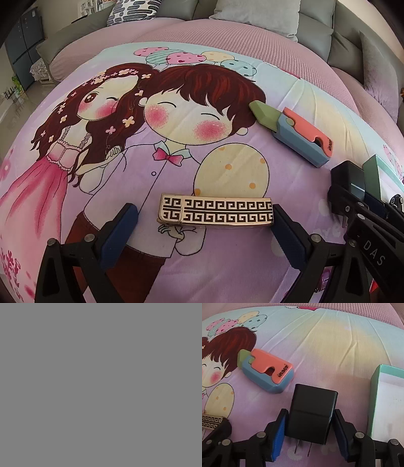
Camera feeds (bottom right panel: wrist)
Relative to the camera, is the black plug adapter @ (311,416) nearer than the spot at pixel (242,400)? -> yes
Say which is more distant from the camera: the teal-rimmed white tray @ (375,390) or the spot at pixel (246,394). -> the spot at pixel (246,394)
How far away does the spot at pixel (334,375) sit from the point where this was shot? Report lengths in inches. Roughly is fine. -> 6 inches
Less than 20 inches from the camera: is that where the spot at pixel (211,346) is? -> yes
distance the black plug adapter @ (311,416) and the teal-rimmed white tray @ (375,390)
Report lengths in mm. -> 67 millimeters
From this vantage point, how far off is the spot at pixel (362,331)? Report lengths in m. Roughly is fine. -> 0.18 meters
